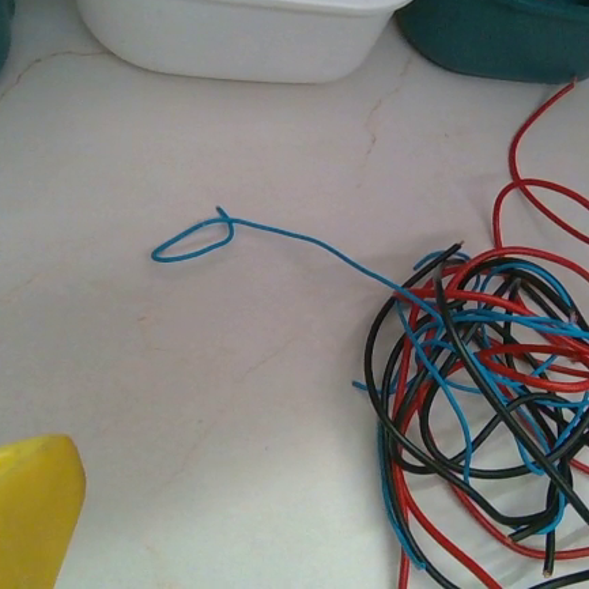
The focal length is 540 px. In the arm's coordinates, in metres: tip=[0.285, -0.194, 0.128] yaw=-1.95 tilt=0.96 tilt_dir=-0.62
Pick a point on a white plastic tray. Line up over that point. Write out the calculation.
White plastic tray: at (227, 7)
Going straight down, the gripper lands at: (248, 496)
Offset right in the image ≈ -0.031 m
Offset up in the image ≈ 0.169 m
Image right, in the arm's axes = (cos(yaw), sin(yaw)) = (cos(-1.95), sin(-1.95)) = (-0.370, -0.929)
Image up, in the arm's axes = (-sin(yaw), cos(yaw)) = (0.929, -0.370)
Move = offset right × image right + offset up × image up = -0.031 × (-0.370, -0.929) + 0.169 × (0.929, -0.370) = (0.168, -0.034) m
Goal = tip + move = (0.285, -0.194) + (0.168, -0.034) = (0.453, -0.228) m
Length of the move = √(0.168² + (-0.034)²) = 0.171 m
Lined up before the move (within 0.02 m)? 0.171 ≥ 0.02, so no
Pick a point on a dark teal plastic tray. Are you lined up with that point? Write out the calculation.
Dark teal plastic tray: at (472, 21)
Going straight down, the gripper lands at: (248, 496)
Offset right in the image ≈ 0.088 m
Offset up in the image ≈ 0.217 m
Image right, in the arm's axes = (cos(yaw), sin(yaw)) = (cos(-1.95), sin(-1.95)) = (-0.370, -0.929)
Image up, in the arm's axes = (-sin(yaw), cos(yaw)) = (0.929, -0.370)
Move = offset right × image right + offset up × image up = 0.088 × (-0.370, -0.929) + 0.217 × (0.929, -0.370) = (0.169, -0.162) m
Goal = tip + move = (0.285, -0.194) + (0.169, -0.162) = (0.454, -0.356) m
Length of the move = √(0.169² + (-0.162)²) = 0.234 m
Lined up (within 0.02 m)? 0.234 ≥ 0.02, so no
